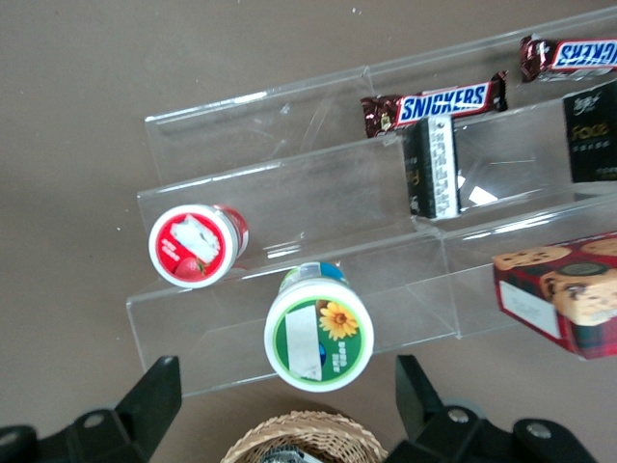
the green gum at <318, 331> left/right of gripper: right
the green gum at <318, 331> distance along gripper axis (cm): 2.8
